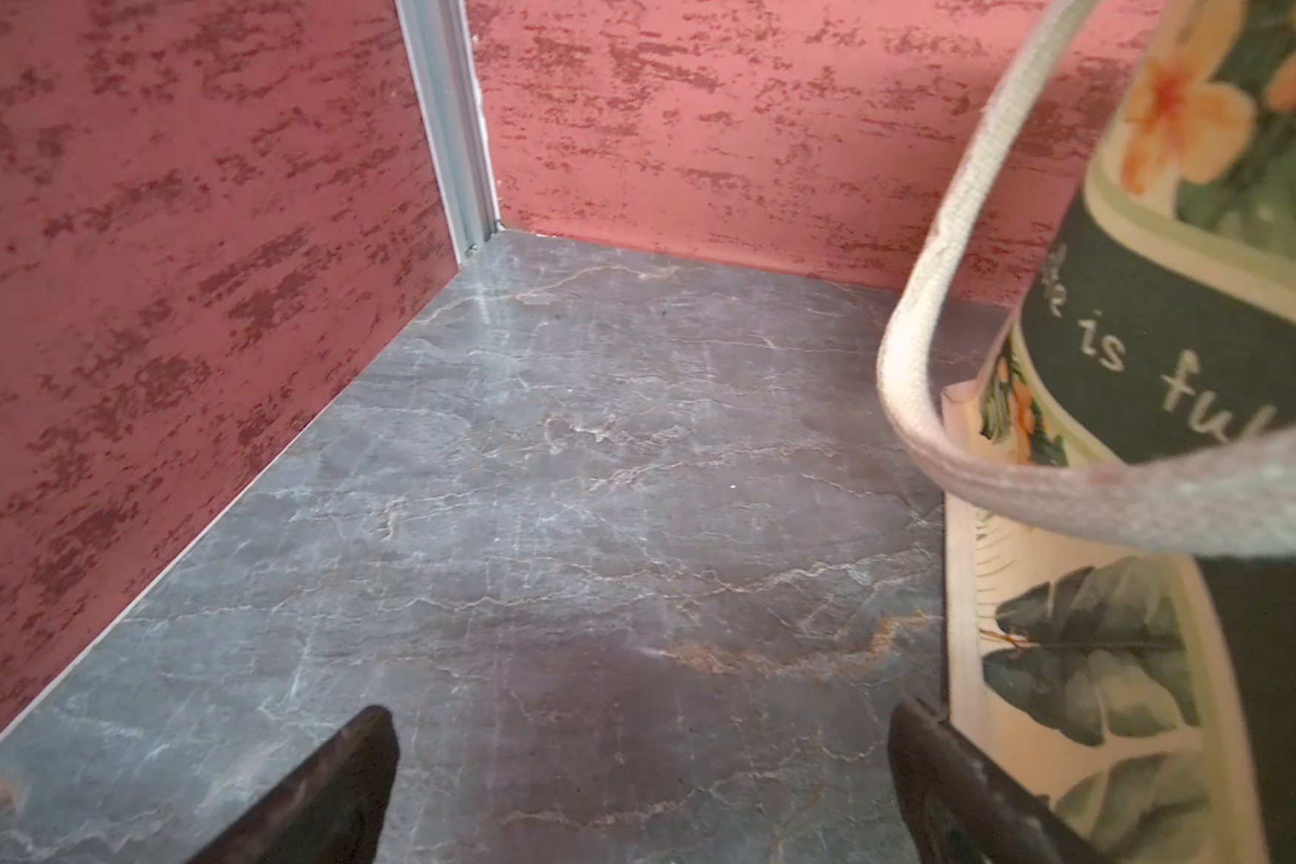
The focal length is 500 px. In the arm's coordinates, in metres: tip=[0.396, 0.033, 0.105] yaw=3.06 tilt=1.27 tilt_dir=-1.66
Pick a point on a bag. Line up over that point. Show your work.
Bag: pixel (1210, 274)
Where the gripper would land: (633, 835)
Error right in the picture ~ 0.128 m
Error up in the picture ~ 0.073 m
Picture right, in the arm's axes = (cos(yaw), sin(yaw)) = (cos(3.06), sin(3.06)) = (-0.997, 0.082)
Picture up, in the arm's axes = (-sin(yaw), cos(yaw)) = (-0.082, -0.997)
Move = error right * picture right + error up * picture up = 0.128 * (-0.997, 0.082) + 0.073 * (-0.082, -0.997) = (-0.134, -0.062) m
Goal = tip + move = (0.396, 0.033) + (-0.134, -0.062) = (0.262, -0.029) m
Length of the move = sqrt((-0.134)**2 + (-0.062)**2) = 0.148 m
Lined up already (within 0.02 m)? 0.148 >= 0.02, so no
